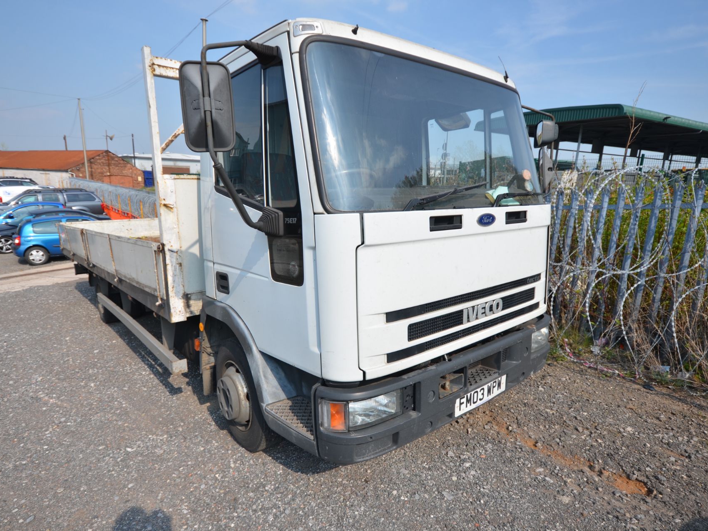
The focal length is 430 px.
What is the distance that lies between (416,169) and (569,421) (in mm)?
2349

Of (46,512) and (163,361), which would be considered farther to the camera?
(163,361)

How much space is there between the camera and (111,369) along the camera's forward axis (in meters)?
4.72

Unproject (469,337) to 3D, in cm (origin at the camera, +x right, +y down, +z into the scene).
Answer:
(70, 43, 260)

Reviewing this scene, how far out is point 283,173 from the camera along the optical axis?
2.29 meters

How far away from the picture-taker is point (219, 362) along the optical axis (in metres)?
3.11

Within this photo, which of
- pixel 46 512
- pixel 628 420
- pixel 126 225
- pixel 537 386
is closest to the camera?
pixel 46 512

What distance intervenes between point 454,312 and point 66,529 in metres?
2.55

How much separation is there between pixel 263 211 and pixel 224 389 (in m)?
1.41

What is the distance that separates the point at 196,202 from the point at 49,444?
7.22 feet

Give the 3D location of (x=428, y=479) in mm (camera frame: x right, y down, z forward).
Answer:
(468, 1354, 2718)

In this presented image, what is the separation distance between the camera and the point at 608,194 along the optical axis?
4.28m

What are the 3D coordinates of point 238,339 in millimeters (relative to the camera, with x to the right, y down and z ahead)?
(-774, 494, 2846)

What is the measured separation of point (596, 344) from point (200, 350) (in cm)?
384

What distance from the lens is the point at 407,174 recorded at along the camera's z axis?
7.83 ft

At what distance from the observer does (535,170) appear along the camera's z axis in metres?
3.19

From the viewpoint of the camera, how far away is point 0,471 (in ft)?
9.78

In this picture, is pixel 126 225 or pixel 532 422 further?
pixel 126 225

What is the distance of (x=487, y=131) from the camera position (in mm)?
2916

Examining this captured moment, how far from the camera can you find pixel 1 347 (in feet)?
18.0

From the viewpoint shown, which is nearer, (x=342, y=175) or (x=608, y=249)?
(x=342, y=175)

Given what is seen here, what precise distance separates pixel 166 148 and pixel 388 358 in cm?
249

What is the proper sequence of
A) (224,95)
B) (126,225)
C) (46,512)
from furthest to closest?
1. (126,225)
2. (46,512)
3. (224,95)
